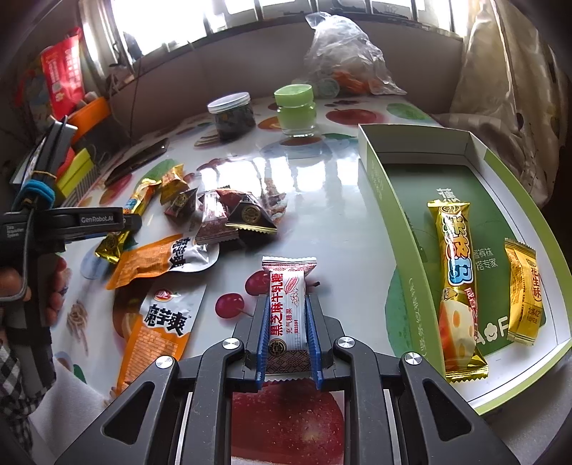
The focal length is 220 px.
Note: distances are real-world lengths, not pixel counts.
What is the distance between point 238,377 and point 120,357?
13.4 centimetres

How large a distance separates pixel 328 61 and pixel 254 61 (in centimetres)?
21.7

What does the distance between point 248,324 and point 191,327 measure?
0.062m

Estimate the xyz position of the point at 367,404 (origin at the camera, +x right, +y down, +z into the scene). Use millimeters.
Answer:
(24, 46, 48)

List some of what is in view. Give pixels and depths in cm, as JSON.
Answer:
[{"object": "white nougat packet", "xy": [287, 311], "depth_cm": 10.7}, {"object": "green box", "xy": [400, 229], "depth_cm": 11.9}]

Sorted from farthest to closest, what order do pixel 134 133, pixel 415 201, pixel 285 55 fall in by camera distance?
pixel 134 133 > pixel 285 55 > pixel 415 201

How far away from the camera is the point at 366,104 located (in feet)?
1.085

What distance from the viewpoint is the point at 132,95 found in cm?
42.8

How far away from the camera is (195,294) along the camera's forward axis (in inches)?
5.74

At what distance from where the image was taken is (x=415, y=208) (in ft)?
0.509

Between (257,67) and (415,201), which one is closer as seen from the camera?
(415,201)

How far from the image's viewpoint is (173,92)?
45.1cm

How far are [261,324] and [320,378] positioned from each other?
38 millimetres

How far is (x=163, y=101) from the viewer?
0.464m

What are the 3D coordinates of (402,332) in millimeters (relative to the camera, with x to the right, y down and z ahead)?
(67, 51, 106)

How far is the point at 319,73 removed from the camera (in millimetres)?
349

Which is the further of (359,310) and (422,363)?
(359,310)

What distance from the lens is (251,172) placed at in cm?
23.1
